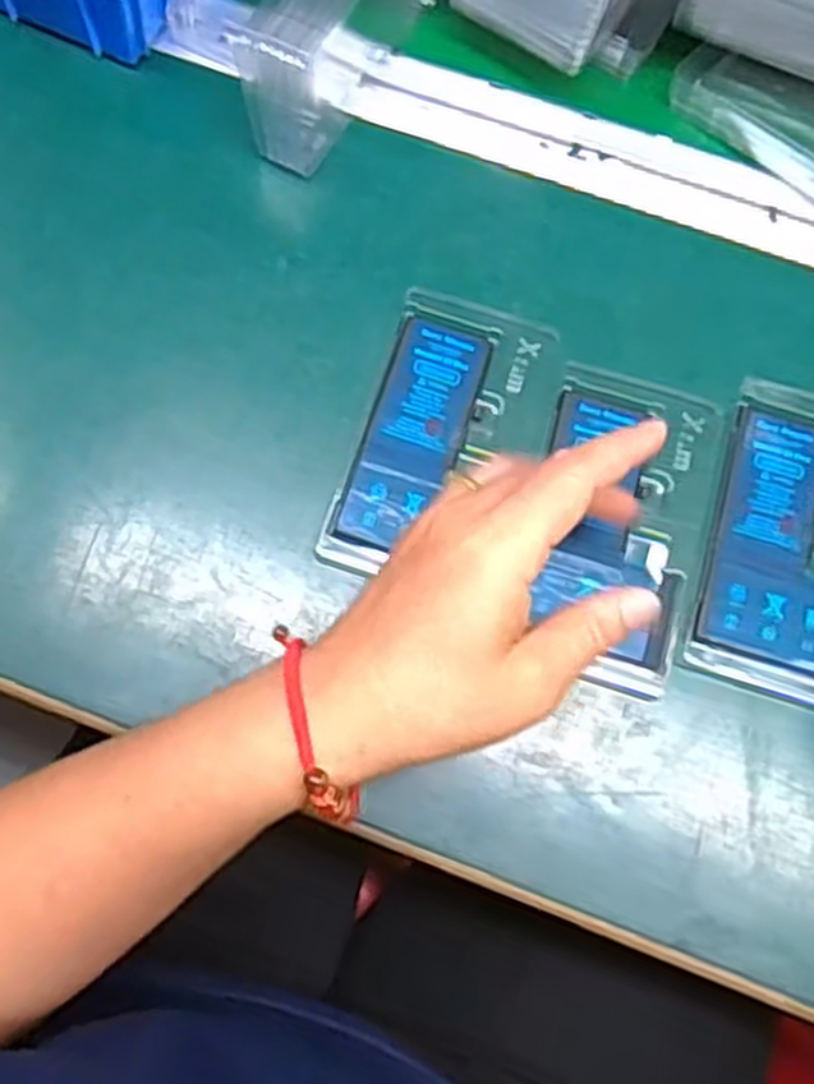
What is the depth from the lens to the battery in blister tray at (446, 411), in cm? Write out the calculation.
Edge pixels: (468, 305), (367, 572)
Actual size across the view ≈ 12.2 cm
Apparent size = √((468 - 367)² + (572 - 305)²) = 285 px
Focal length ≈ 1030 px
Distance = focal length · actual size / apparent size = 1030 · 12.2 / 285 = 44.1 cm
